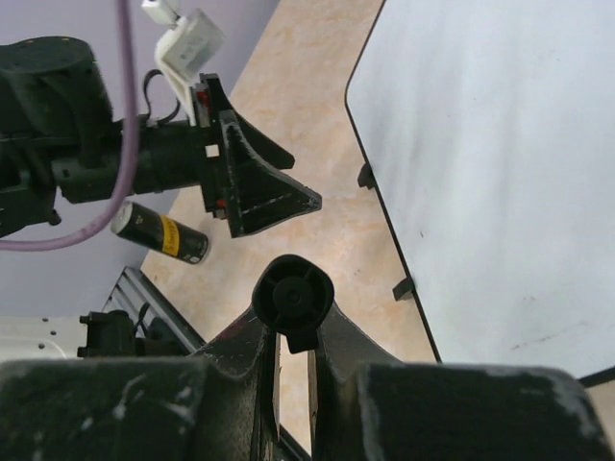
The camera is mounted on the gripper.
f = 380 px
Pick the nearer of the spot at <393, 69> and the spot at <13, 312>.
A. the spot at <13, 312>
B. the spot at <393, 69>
B.
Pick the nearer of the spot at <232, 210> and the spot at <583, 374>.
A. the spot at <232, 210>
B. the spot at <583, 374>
B.
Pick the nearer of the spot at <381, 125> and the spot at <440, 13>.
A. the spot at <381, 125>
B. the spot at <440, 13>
B.
